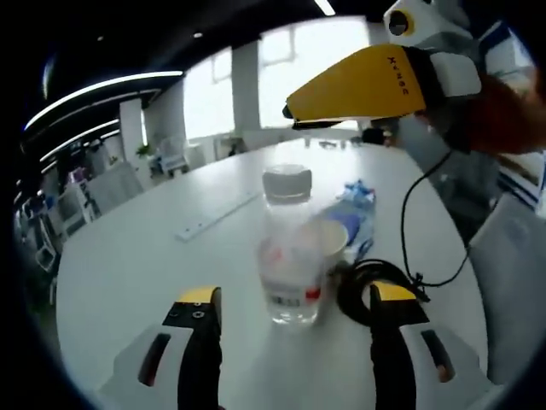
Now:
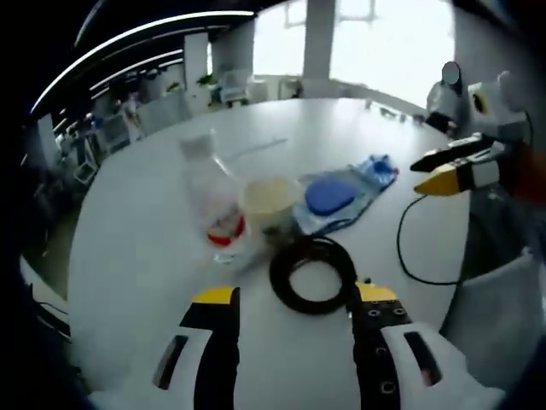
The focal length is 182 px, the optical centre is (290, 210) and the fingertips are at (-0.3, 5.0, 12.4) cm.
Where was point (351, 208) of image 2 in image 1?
[364, 231]
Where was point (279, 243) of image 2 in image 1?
[334, 282]
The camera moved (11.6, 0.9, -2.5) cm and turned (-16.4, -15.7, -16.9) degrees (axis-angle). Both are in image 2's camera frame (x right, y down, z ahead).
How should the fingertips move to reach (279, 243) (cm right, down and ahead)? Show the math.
Same point in image 1: (334, 282)
Lens distortion: small
Without the rotation = (334, 282) rotated by (16.4, 15.7, 16.9) degrees = (369, 248)
Parallax in x = 369 − 279 = 90 px
Pixels from centre = 369 − 290 = 79 px
Depth = (focal length × move right − pixels from centre × move ahead) / parallax = (182 × 11.6 − 79 × (-2.5)) / 90 = (2111.2 − (-197.5)) / 90 = 2308.7 / 90 = 25.7 cm
Right of the camera = (x − centre x) × depth / focal length = (279 − 290) × 25.7 / 182 = -1.6 cm
Down from the camera = (y − centre y) × depth / focal length = (243 − 210) × 25.7 / 182 = 4.7 cm
Offset = (right, down, depth) − fingertips = (-1.6, 4.7, 25.7) − (-0.3, 5.0, 12.4) = (-1.3, -0.3, 13.3) cm
Between the fingers? no
